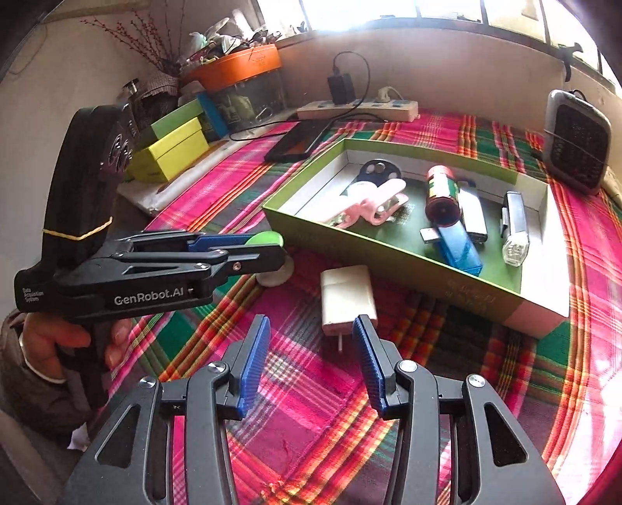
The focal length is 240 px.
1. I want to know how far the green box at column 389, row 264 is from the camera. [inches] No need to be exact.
6
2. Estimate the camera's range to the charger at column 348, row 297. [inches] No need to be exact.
6
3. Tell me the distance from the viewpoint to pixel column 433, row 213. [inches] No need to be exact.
7
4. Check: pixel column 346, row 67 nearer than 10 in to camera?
No
